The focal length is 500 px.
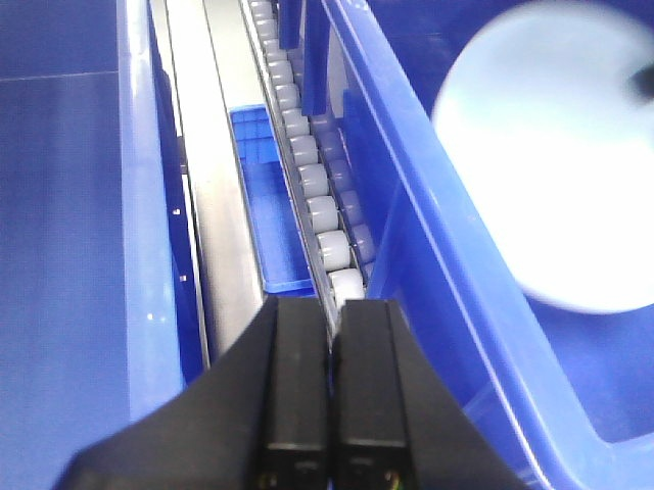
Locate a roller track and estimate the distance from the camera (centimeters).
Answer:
[312,173], 46.8 centimeters

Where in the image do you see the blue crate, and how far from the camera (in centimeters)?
(428,266), 20.1 centimeters

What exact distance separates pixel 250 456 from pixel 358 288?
1.094 feet

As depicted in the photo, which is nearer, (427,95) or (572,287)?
(572,287)

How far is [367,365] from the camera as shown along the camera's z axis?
9.1 centimetres

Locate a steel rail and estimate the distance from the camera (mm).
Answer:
(211, 194), 394 mm

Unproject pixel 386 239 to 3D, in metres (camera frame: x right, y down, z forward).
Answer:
(0.038, 0.009, 0.267)

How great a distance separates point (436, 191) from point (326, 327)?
0.332 feet

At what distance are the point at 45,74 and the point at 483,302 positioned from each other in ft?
1.476

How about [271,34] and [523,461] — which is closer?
[523,461]

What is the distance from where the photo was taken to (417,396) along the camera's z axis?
8.3 centimetres

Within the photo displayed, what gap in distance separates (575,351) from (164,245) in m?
0.293

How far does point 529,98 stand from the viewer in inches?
14.23

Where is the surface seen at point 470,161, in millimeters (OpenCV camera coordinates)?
(107, -42, 347)

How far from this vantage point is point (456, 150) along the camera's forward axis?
1.124ft

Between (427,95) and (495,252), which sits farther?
(427,95)

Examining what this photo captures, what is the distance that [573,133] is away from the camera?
0.370m

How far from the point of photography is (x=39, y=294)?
343mm

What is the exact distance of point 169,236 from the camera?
0.184m

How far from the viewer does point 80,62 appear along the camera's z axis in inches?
17.98
